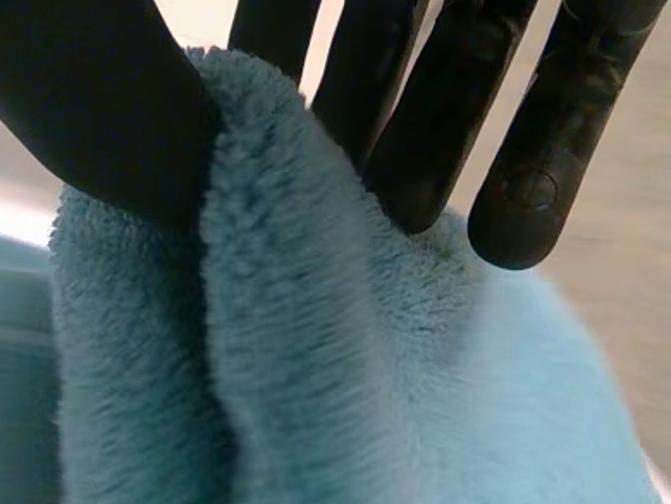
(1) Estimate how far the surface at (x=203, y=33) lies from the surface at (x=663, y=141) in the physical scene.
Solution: ~472 mm
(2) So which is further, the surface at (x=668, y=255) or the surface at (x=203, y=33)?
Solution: The surface at (x=203, y=33)
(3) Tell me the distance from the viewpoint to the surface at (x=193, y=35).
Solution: ~716 mm
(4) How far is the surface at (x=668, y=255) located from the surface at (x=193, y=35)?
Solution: ~517 mm
